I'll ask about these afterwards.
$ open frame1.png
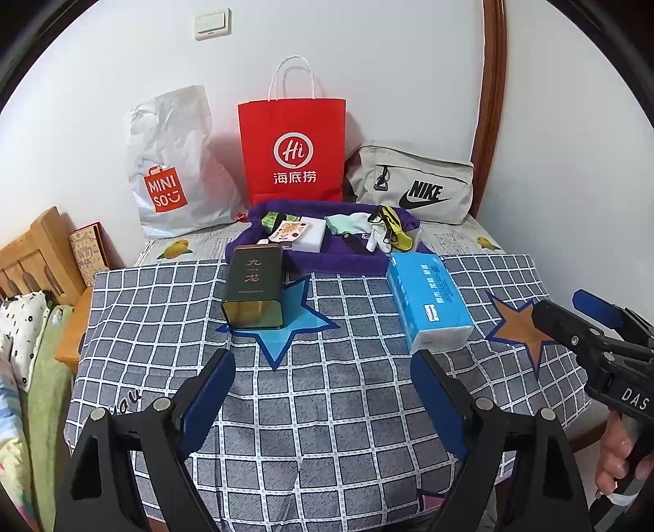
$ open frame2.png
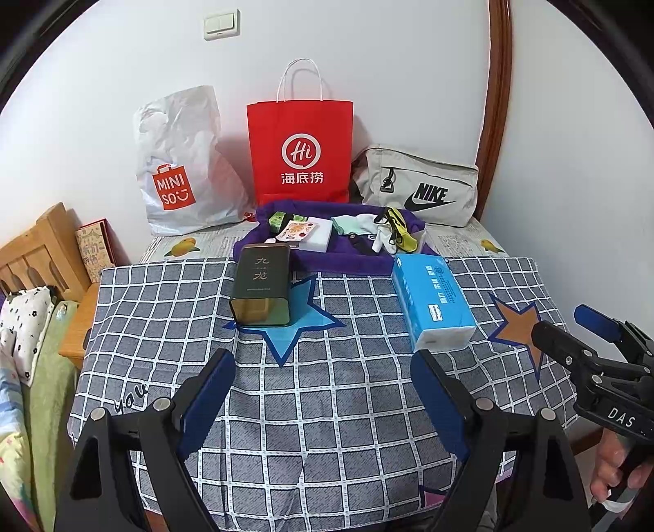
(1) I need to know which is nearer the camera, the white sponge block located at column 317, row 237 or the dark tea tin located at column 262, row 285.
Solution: the dark tea tin
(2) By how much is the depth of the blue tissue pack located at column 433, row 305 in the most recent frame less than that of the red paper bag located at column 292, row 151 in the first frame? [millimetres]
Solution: 177 mm
